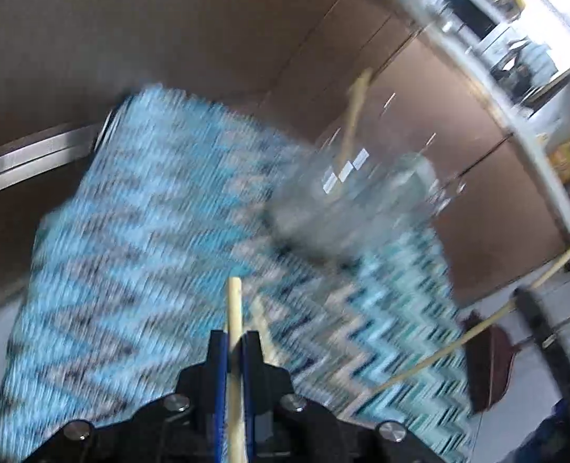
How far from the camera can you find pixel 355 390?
29.7 cm

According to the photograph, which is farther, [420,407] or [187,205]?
[420,407]

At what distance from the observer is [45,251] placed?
0.204 m

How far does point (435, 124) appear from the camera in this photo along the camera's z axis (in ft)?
3.184

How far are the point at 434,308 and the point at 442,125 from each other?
0.744m

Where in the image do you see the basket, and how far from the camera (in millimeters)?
[350, 196], 297 millimeters

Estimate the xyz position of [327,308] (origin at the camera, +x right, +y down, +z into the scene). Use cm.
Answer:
(4.6, 8.0, 33.2)

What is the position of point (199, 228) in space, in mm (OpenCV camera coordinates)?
(-78, -3, 290)

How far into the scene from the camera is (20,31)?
0.503 feet

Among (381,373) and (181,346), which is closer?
(181,346)

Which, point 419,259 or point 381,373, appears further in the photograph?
point 419,259

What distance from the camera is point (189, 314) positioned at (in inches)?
9.51

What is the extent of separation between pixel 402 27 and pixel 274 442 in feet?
3.283

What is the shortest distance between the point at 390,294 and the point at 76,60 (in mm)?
459

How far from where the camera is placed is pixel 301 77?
65.4 cm

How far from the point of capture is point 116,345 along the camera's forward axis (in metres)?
0.195

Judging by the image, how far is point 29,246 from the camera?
1.257 ft

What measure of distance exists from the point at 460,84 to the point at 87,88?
103.8 cm
